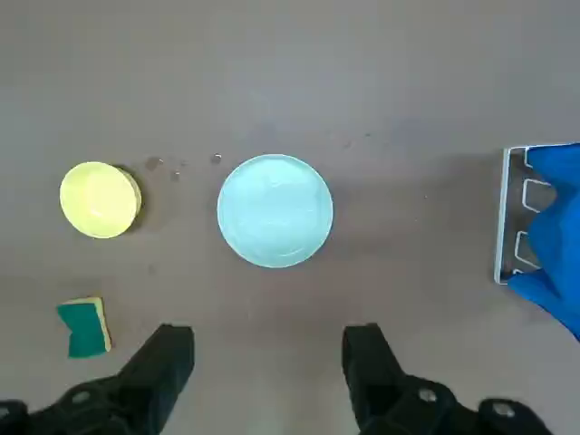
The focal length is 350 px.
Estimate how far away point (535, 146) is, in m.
0.507
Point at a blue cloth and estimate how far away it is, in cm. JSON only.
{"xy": [557, 227], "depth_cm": 42.8}
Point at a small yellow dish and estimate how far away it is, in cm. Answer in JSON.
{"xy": [101, 200], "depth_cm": 56.7}
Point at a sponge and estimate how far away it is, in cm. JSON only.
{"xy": [86, 327], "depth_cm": 61.7}
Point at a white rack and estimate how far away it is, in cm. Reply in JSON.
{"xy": [507, 218], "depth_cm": 56.2}
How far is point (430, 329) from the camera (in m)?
0.614
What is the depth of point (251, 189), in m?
0.563
